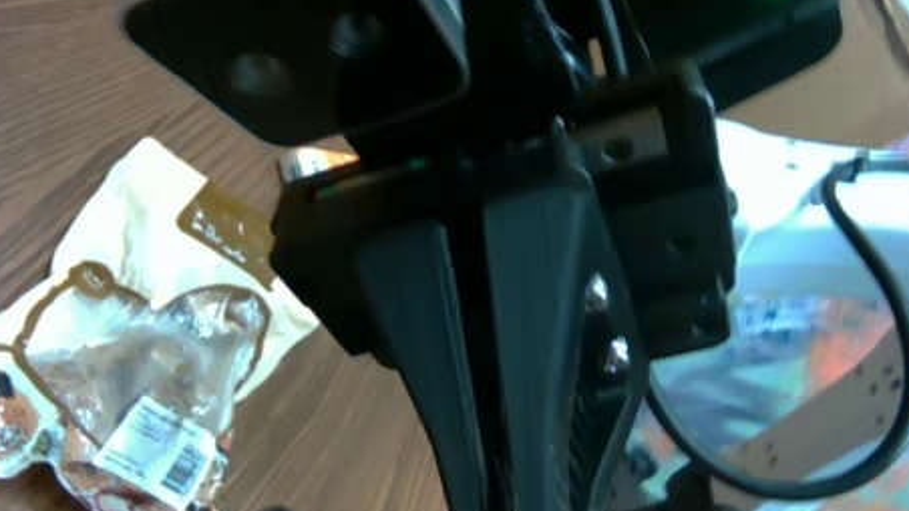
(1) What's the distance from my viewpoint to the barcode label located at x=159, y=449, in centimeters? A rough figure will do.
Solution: 32 cm
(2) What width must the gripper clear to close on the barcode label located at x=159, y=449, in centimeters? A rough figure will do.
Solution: 5 cm
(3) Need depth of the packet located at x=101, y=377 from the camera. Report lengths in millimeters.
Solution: 319 mm
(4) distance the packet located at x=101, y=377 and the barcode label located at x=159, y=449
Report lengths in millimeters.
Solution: 45 mm
